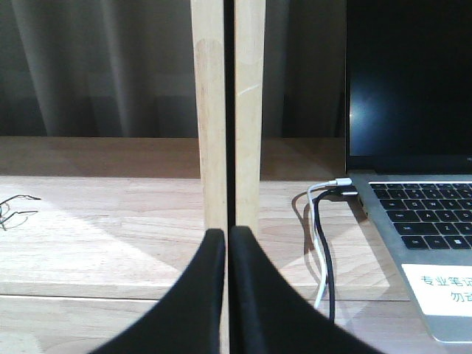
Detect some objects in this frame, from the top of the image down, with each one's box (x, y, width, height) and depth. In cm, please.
- silver laptop: [346, 0, 126, 342], 43.5 cm
- white cable: [307, 178, 45, 130], 42.1 cm
- thin black wire: [313, 190, 23, 132], 30.5 cm

